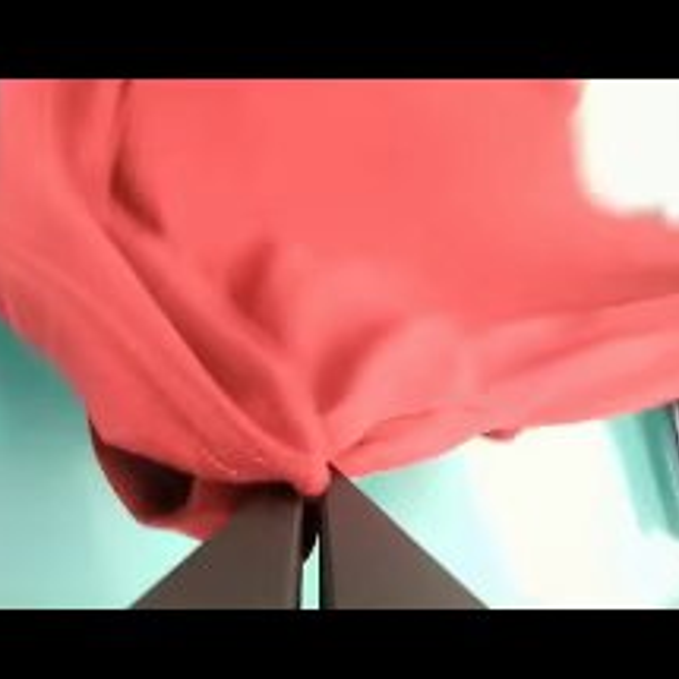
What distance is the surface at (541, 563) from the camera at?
The surface at (541, 563) sits 0.632m from the camera.
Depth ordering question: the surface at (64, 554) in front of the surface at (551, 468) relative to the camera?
Yep.
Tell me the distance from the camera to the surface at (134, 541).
The surface at (134, 541) lies at roughly 0.420m from the camera.
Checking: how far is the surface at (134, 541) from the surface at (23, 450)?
The distance from the surface at (134, 541) to the surface at (23, 450) is 0.081m.
